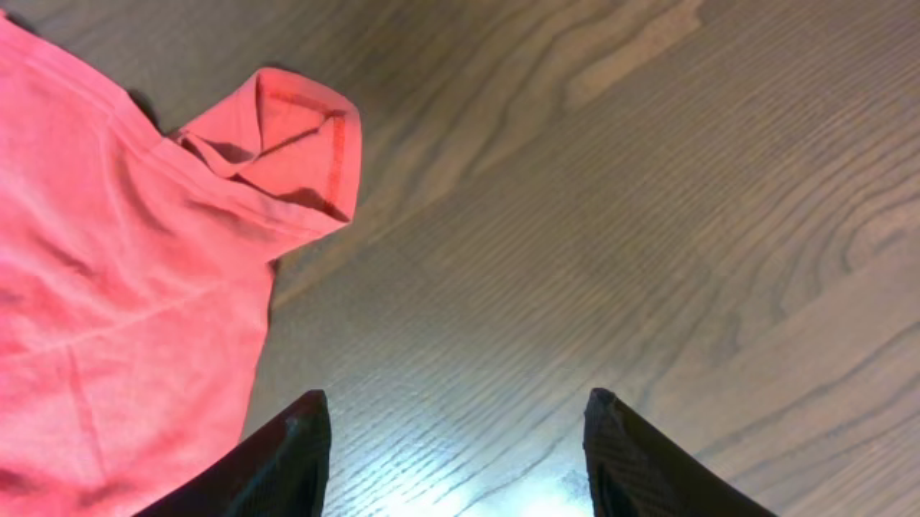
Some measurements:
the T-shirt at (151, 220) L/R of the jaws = left
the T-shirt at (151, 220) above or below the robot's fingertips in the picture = above
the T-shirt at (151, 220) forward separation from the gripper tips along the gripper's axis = 18.4 cm
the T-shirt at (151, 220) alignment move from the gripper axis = 18.0 cm to the left, 2.3 cm down
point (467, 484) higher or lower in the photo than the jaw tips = lower
